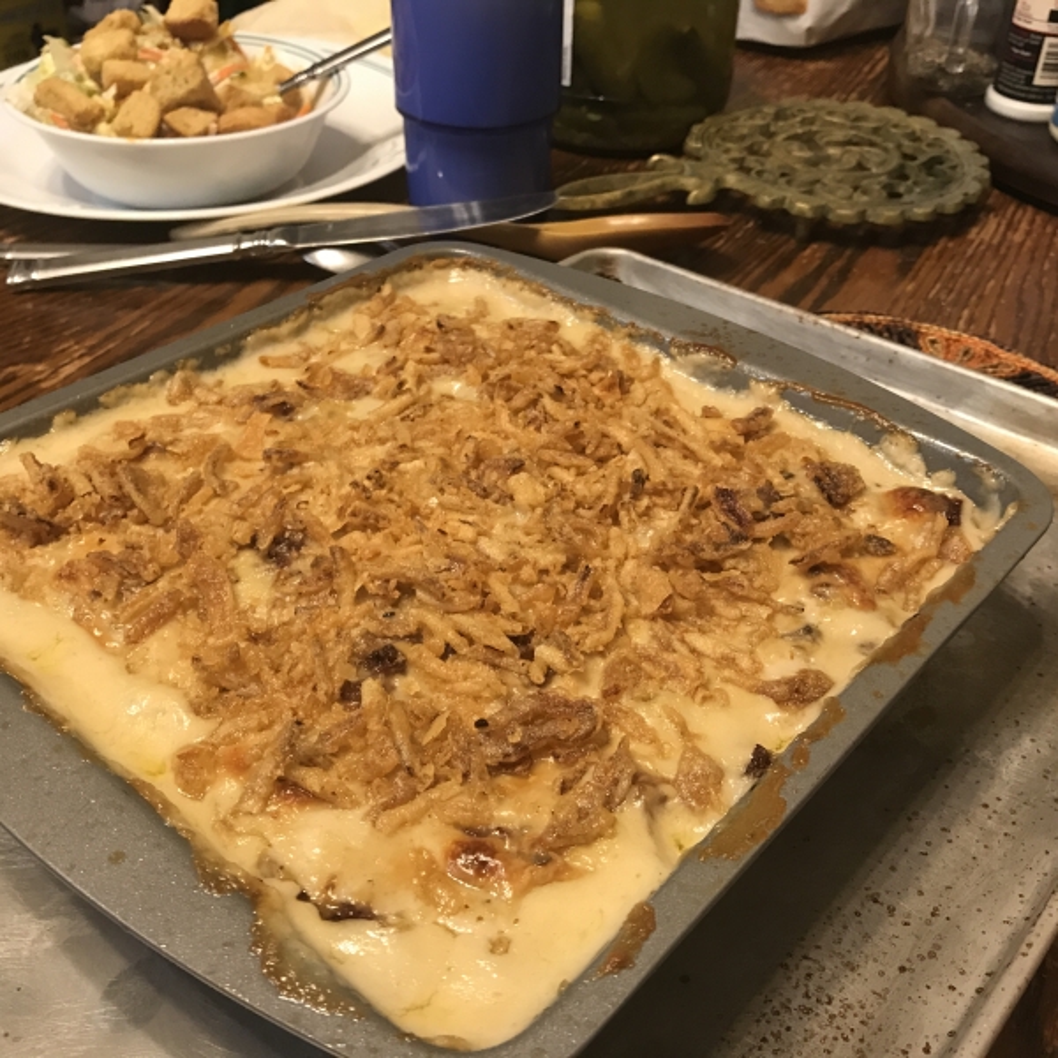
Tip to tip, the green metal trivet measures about 20.2 cm.
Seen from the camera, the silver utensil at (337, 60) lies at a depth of 75.6 cm.
